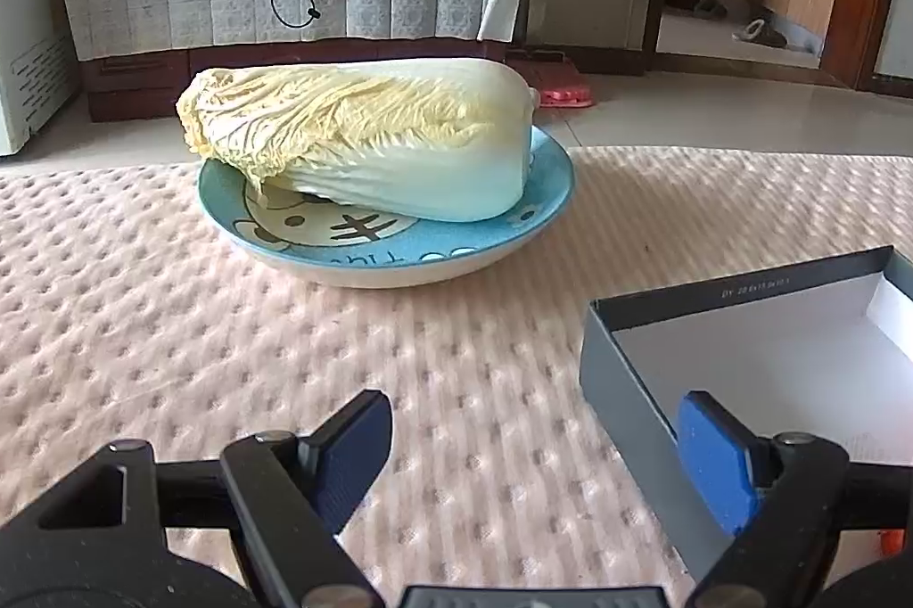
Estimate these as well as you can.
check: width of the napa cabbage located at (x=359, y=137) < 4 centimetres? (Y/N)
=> N
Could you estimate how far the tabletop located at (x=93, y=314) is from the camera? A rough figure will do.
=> It's roughly 27 centimetres from the lens.
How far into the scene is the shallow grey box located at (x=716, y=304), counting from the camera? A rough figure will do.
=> Roughly 27 centimetres from the viewpoint.
